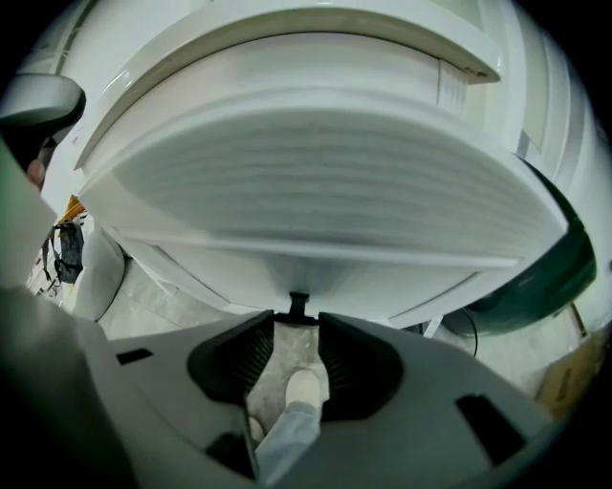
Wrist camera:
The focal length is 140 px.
depth reading for the spot at column 282, row 372: 42 cm.
nearest pick (the spot at column 182, row 319, the spot at column 311, row 354): The spot at column 311, row 354.
distance the spot at column 188, row 296 to the spot at column 209, row 310: 17 cm.
Euclidean distance the spot at column 282, row 372 to the spot at column 182, row 319: 55 cm.
the spot at column 209, row 310 camera range: 59 cm.
the spot at column 286, row 333 camera range: 54 cm.
the spot at column 209, row 320 depth: 57 cm.
